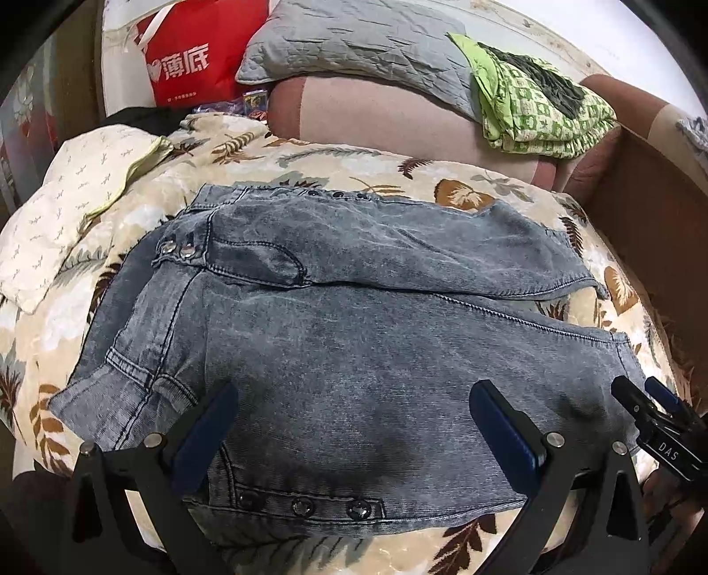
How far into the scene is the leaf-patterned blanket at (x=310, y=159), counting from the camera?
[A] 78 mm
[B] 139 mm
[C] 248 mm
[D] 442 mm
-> D
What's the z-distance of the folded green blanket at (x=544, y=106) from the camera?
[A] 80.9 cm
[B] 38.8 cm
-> B
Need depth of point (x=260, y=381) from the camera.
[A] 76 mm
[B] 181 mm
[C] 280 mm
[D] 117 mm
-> B
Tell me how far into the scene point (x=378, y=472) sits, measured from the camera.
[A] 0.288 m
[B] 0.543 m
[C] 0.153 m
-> C
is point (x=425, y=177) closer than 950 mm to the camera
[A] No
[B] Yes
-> B
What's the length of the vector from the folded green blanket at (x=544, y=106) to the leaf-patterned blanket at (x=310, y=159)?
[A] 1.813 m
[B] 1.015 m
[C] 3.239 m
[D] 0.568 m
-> D
